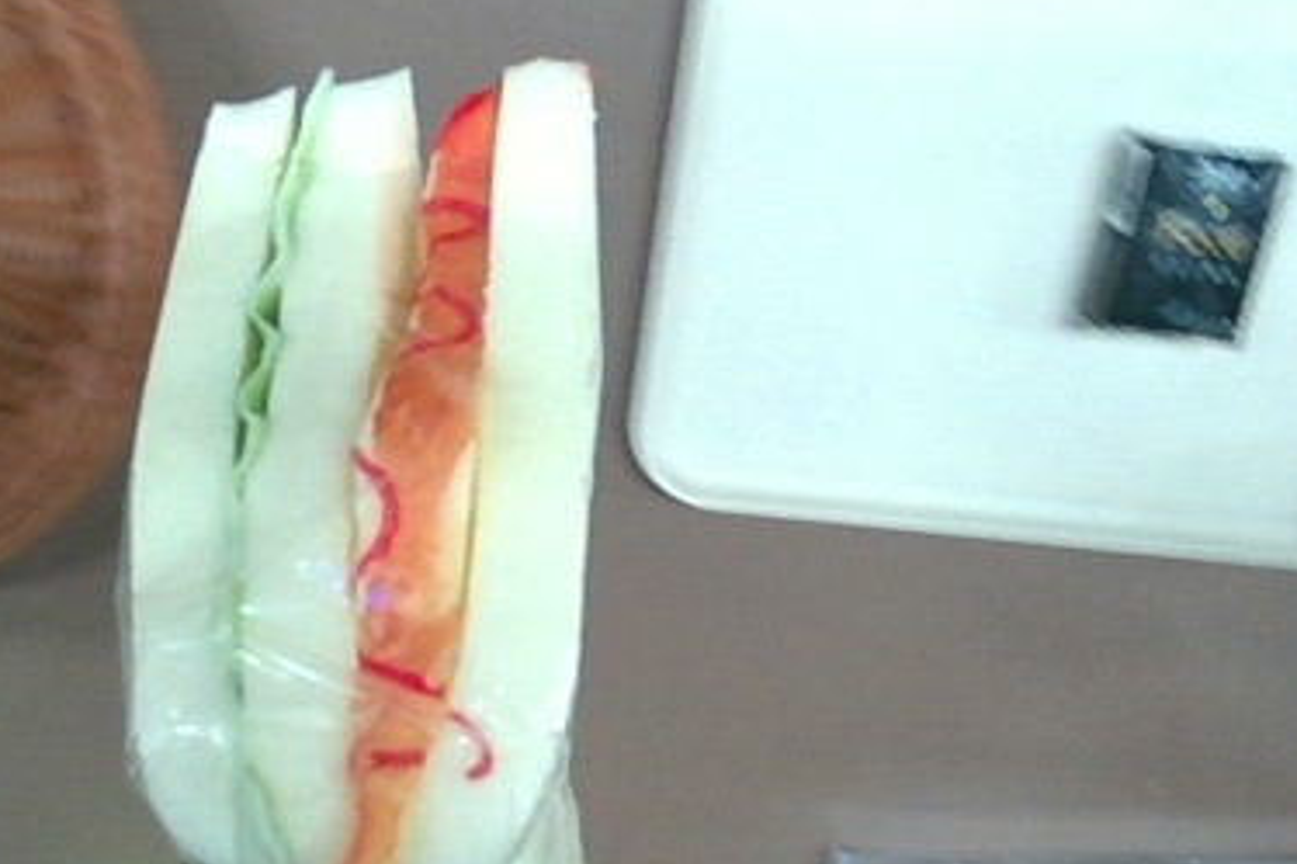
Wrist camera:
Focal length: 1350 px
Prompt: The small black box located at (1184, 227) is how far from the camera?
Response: 19 in.

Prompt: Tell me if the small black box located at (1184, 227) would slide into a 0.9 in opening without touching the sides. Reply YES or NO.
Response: NO.

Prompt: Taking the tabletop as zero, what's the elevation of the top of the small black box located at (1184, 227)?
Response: 1 in.

